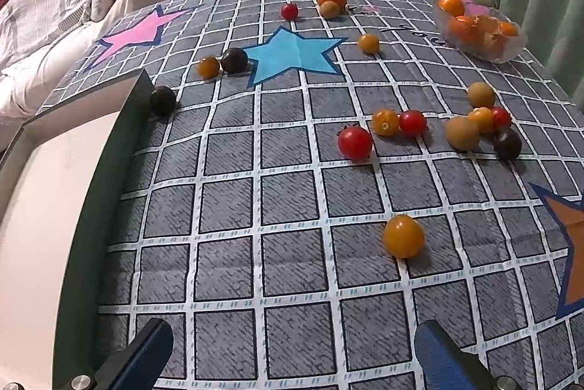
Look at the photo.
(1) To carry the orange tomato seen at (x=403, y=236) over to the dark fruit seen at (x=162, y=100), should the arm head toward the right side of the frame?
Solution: no
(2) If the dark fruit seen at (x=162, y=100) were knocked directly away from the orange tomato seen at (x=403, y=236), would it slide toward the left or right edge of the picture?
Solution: left
